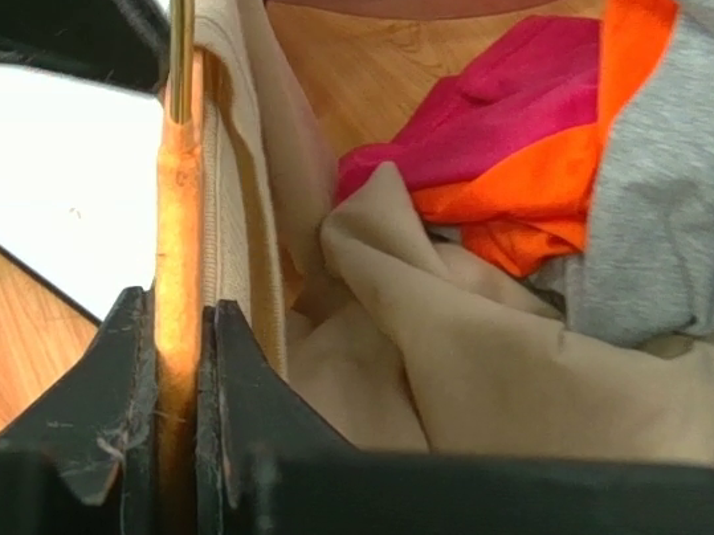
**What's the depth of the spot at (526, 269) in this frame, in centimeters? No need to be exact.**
41

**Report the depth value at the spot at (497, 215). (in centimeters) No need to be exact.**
41

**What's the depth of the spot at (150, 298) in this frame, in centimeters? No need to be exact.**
14

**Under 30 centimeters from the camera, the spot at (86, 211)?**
no

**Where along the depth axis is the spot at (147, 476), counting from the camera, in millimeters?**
77

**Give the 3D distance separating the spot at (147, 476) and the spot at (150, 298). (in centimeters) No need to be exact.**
6

